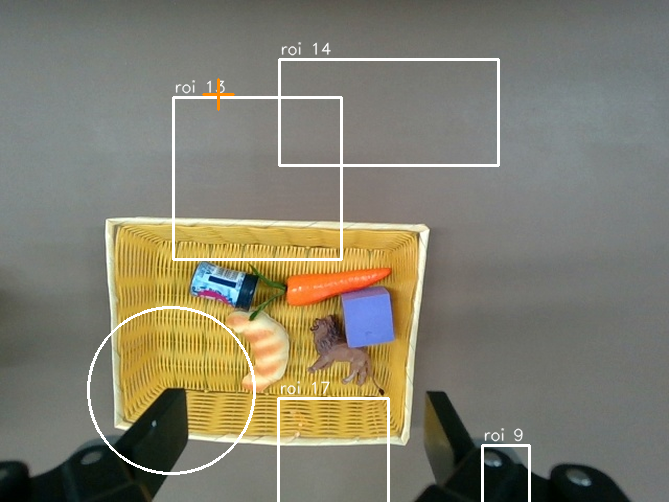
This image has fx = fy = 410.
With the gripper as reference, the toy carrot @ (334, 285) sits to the right.
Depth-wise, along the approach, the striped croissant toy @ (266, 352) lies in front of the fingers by 14.2 inches.
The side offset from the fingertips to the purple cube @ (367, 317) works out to 2.0 inches to the right.
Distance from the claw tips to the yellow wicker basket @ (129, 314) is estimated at 17.5 inches.
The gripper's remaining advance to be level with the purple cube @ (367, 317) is 13.3 inches.
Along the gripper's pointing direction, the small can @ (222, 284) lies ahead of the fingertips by 13.7 inches.
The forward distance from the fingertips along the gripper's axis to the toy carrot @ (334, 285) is 14.4 inches.
